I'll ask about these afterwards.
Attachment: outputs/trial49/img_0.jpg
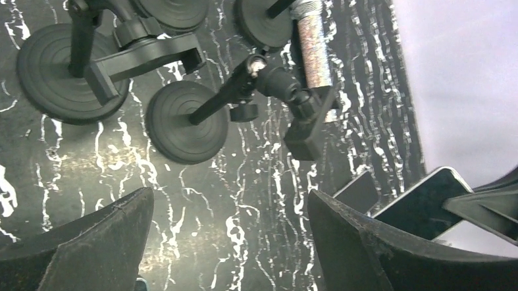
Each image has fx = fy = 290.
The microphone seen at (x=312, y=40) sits 0.424 meters from the gripper's fingertips.
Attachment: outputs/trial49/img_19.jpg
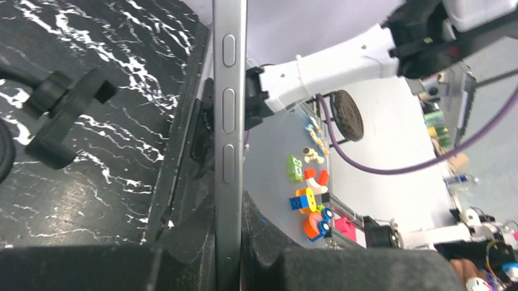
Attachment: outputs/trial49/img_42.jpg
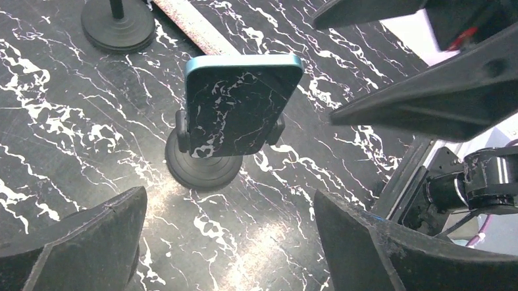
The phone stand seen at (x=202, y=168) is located 0.255 meters from the end effector's fingertips.
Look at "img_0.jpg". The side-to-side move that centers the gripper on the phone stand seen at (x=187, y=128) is 0.059 meters left.
